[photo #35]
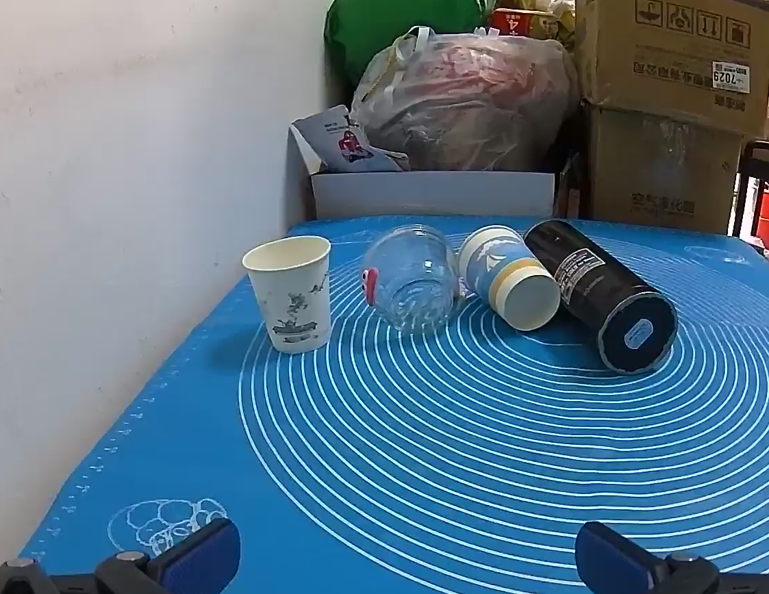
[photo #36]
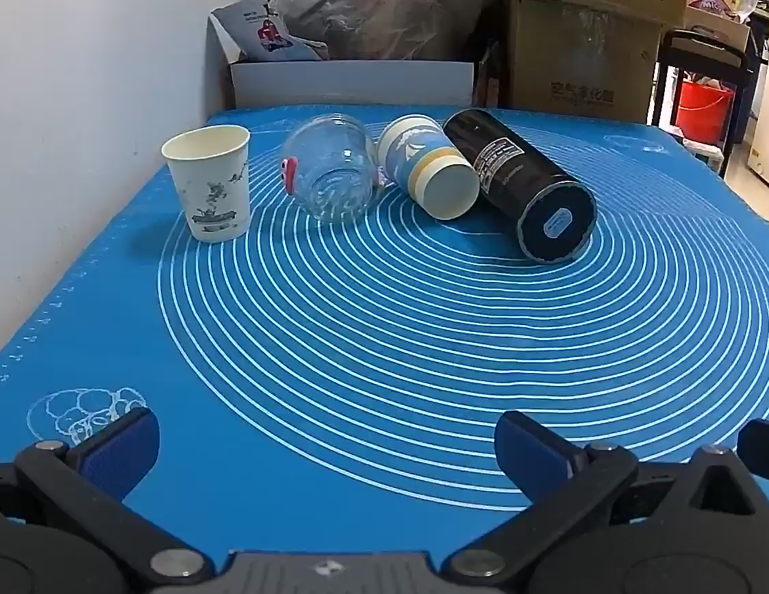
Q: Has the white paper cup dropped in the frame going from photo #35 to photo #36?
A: no
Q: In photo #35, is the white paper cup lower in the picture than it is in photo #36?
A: yes
